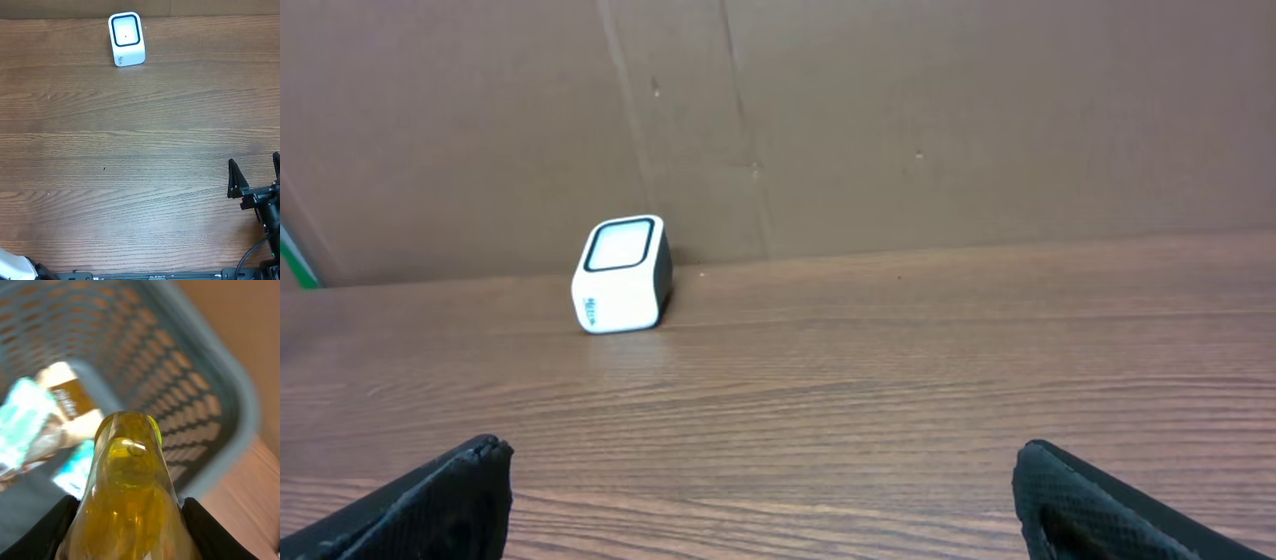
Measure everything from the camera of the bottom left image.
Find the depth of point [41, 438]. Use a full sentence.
The z-distance from the camera to point [41, 438] is 40.1 centimeters.

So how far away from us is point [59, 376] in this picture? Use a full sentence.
Seen from the camera, point [59, 376] lies at a depth of 44.9 centimeters.

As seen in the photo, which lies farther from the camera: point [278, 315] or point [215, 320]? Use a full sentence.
Looking at point [278, 315] and point [215, 320], the one further back is point [215, 320].

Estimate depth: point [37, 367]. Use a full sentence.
Measured from the camera, point [37, 367] is 42.3 centimeters away.

